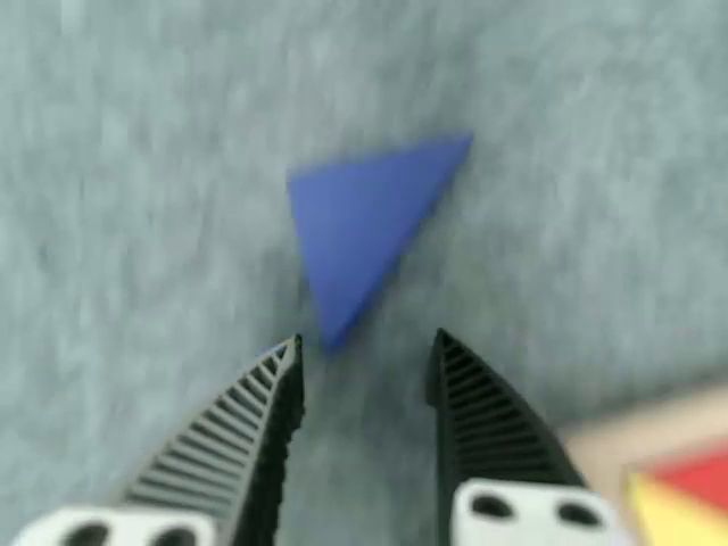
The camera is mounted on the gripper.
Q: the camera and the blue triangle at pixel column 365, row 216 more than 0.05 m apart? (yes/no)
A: Yes
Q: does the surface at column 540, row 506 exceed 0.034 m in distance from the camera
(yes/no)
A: Yes
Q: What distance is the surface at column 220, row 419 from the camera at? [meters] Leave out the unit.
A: 0.095
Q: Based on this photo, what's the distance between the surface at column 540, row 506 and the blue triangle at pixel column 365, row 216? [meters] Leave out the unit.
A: 0.078
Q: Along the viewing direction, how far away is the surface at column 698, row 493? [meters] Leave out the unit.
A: 0.111
